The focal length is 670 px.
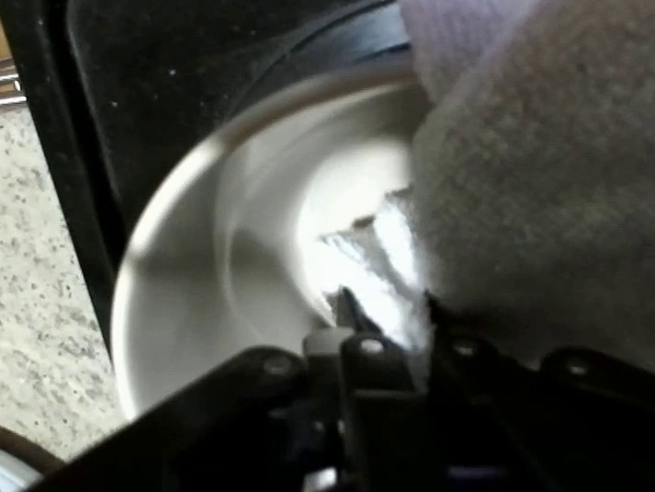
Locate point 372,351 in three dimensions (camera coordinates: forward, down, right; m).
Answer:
(0.128, 0.020, 0.008)

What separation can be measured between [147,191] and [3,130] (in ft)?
0.367

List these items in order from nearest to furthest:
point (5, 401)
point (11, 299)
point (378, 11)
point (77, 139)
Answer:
1. point (378, 11)
2. point (77, 139)
3. point (11, 299)
4. point (5, 401)

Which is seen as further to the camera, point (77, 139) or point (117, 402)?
point (117, 402)

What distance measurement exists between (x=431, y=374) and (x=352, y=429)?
1.59 inches

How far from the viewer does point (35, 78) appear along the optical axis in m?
0.223

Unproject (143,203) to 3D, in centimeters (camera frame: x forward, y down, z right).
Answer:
(24.2, -1.6, -6.8)

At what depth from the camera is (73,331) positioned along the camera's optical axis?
1.135 ft

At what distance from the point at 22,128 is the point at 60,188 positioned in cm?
7.8

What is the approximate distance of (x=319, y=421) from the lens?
0.123m

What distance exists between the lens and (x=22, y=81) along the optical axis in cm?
22.6

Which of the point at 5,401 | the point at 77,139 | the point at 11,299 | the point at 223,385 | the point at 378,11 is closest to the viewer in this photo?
the point at 223,385

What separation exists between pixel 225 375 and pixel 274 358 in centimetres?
1.0

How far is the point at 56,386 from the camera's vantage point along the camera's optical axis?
1.213 ft

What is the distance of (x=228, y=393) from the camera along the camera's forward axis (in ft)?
0.363

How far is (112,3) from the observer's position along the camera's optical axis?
0.694 feet

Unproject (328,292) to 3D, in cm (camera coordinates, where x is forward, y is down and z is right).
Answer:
(17.0, 1.2, 0.0)

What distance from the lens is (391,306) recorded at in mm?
150

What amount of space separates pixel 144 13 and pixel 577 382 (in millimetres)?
167

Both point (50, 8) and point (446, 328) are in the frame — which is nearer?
point (446, 328)

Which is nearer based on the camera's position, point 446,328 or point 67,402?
point 446,328

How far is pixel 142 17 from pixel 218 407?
0.150 metres

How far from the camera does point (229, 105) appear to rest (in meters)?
0.218
